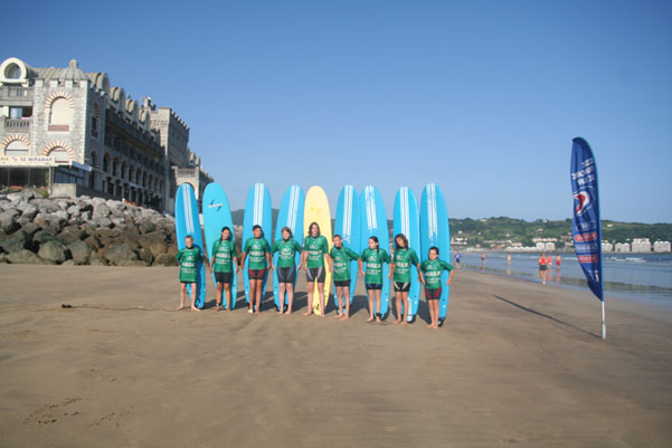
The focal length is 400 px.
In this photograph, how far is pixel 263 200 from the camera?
24.1 feet

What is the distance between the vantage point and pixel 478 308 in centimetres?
805

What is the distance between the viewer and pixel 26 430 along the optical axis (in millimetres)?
2256

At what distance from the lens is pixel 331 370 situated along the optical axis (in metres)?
3.57

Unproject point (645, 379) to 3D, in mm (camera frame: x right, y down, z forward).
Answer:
(2897, 1454, 3705)

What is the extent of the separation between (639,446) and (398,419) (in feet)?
4.81

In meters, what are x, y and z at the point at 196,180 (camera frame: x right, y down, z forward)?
(-14.53, -4.53, 41.19)

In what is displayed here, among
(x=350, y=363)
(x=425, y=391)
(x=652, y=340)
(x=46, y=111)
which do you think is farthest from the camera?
(x=46, y=111)

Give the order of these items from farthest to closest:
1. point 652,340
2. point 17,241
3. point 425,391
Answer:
point 17,241 → point 652,340 → point 425,391

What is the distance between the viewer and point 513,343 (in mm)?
4926

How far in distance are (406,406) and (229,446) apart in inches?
50.5

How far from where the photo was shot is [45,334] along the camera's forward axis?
4148 mm

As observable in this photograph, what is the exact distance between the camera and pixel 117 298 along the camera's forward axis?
707 cm

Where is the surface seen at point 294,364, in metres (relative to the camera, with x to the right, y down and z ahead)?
(-0.38, 1.30, 3.67)

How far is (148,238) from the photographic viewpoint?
53.3 feet

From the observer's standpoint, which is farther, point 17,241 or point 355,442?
point 17,241

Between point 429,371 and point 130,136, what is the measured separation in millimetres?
34745

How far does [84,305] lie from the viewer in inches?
243

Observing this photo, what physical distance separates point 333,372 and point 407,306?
2.65m

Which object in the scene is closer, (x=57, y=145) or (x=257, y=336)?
(x=257, y=336)

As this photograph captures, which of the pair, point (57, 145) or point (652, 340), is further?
point (57, 145)

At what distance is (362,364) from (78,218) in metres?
17.9

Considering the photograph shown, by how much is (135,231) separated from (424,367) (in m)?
17.2
